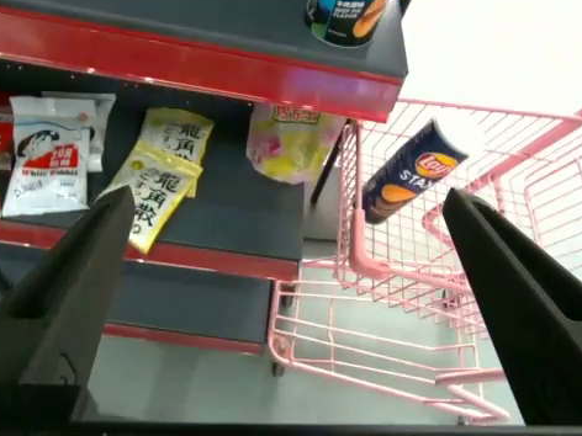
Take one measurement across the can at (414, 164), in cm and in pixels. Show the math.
Real size ≈ 6.7 cm
Edge pixels: (400, 147), (432, 186)
Apparent size = √((432 - 400)² + (186 - 147)²) = 50 px
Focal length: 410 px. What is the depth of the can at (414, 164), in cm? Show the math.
Depth = focal length · real size / apparent size = 410 · 6.7 / 50 = 54.9 cm
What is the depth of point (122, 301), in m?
1.012
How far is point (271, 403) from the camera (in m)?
1.047
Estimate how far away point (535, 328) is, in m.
0.080
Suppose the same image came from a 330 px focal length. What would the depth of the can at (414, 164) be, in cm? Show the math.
Depth = focal length · real size / apparent size = 330 · 6.7 / 50 = 44.2 cm
